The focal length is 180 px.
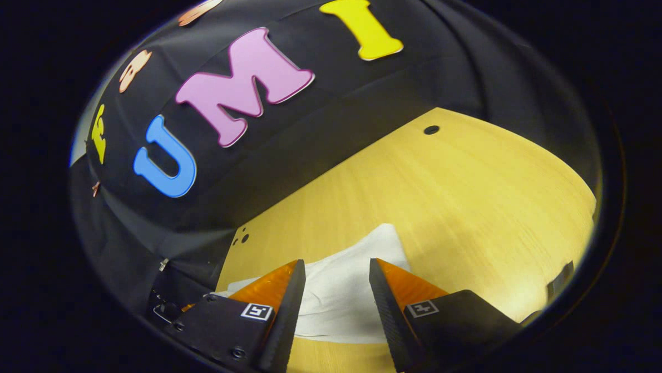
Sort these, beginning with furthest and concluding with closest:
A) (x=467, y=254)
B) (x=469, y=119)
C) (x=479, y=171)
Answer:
(x=469, y=119) > (x=479, y=171) > (x=467, y=254)

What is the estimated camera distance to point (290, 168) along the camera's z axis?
0.600 metres

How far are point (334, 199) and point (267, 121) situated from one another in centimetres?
33.5

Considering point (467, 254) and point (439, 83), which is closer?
point (467, 254)

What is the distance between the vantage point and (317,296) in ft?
0.818

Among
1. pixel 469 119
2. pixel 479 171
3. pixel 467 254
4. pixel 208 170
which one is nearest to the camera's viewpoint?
pixel 467 254

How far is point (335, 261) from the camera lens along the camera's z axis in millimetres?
301

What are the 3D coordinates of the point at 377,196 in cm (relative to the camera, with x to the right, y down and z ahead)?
(10.9, 2.6, 40.7)

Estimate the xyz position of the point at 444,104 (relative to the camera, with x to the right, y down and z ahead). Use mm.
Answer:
(435, -357, 517)

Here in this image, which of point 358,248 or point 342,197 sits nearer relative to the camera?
point 358,248

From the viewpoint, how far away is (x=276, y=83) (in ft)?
1.386

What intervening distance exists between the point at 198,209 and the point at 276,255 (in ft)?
1.501

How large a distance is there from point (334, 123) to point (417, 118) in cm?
31.9

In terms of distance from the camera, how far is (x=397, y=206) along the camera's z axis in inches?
13.49

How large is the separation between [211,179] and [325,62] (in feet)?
1.947

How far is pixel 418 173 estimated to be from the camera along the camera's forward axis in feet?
1.241

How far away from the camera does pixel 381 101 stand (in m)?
0.499

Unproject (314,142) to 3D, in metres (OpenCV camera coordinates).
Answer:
(-0.055, -0.160, 0.559)

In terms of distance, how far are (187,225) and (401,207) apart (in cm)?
91.1

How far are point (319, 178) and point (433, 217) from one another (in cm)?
45.1

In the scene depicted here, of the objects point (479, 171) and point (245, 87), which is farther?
point (245, 87)

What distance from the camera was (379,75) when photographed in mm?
441

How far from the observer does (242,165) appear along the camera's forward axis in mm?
554
